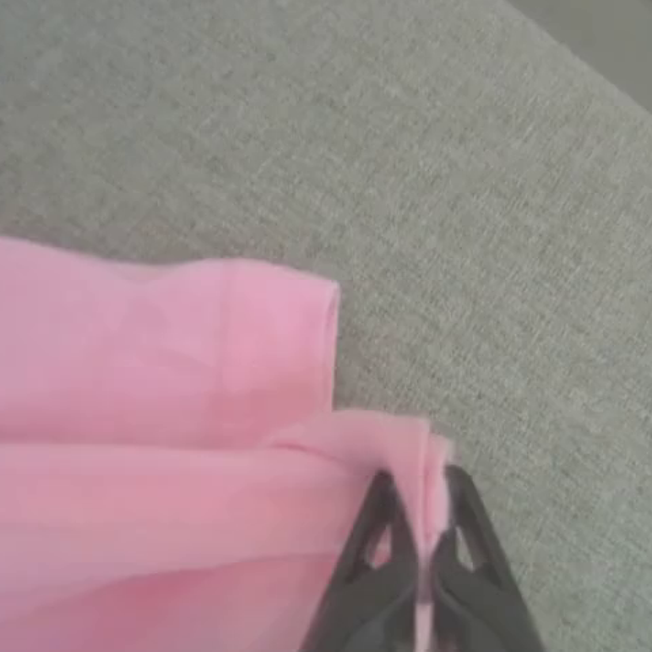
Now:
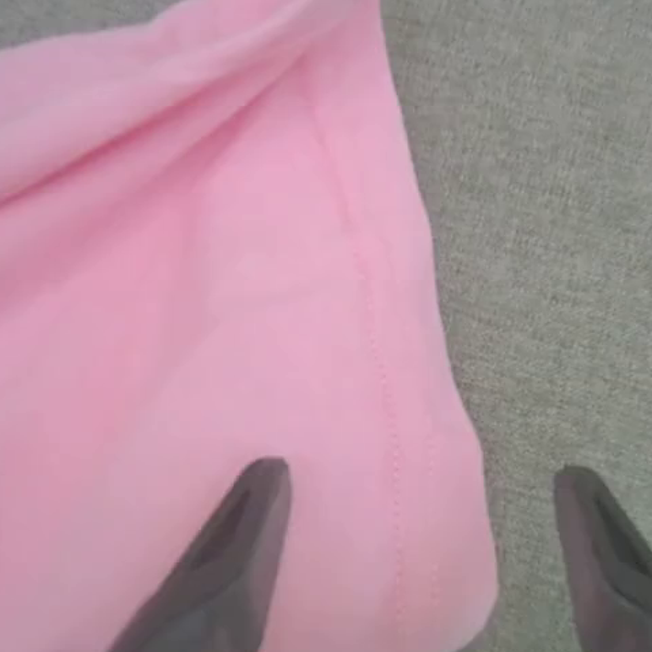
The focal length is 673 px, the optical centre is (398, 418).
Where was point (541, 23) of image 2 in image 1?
[647, 305]
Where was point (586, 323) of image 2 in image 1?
out of view
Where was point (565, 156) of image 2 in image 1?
[628, 476]
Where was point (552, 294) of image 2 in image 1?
[570, 636]
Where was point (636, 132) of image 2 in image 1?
out of view
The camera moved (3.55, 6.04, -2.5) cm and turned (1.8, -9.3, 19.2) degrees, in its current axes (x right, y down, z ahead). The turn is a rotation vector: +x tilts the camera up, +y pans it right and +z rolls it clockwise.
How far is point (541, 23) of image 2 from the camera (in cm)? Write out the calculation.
In image 1: (647, 305)
Lens distortion: small
Corrected for the turn = (647, 305) rotated by (-1.8, 9.3, -19.2) degrees = (723, 220)
Parallax in y = 220 − 23 = 197 px
Pixels from centre = 220 − 418 = -198 px
Depth = (focal length × move down − pixels from centre × move ahead) ÷ parallax = (673 × 6.04 − (-198) × (-2.5)) ÷ 197 = (4064.92 − 495) ÷ 197 = 3569.92 ÷ 197 = 18.1 cm
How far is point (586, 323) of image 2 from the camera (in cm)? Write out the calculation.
In image 1: out of view, so can't triangulate
Estimated depth ≈ 15.3 cm
